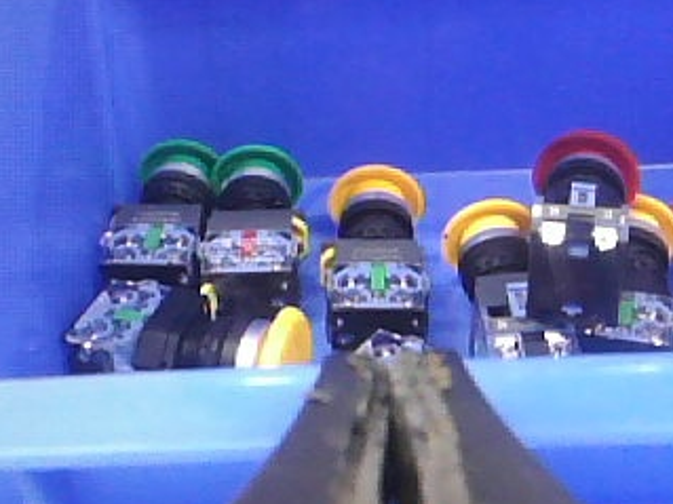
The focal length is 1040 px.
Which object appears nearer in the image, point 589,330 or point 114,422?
point 114,422

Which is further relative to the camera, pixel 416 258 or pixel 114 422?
pixel 416 258

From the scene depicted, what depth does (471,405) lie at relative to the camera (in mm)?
103

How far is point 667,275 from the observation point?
379mm

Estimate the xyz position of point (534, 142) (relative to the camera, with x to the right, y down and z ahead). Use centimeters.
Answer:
(8.8, -4.9, 45.6)

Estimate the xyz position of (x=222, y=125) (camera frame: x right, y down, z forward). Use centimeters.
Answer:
(-5.0, -5.6, 45.5)

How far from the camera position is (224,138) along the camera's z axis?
459 millimetres

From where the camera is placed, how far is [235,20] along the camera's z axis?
428 millimetres

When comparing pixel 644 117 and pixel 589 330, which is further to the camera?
pixel 644 117

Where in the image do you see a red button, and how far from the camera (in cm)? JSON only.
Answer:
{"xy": [583, 169], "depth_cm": 36.4}

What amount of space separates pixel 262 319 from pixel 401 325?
1.91 inches

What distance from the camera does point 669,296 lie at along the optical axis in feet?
1.17

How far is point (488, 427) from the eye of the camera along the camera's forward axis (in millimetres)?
97

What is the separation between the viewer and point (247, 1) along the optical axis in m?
0.42

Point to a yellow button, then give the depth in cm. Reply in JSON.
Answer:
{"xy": [374, 195], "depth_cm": 40.8}

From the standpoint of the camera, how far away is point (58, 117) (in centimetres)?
36.5

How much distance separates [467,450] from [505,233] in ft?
0.95

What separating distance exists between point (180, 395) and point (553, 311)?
0.23 meters

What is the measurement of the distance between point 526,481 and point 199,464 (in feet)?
0.22
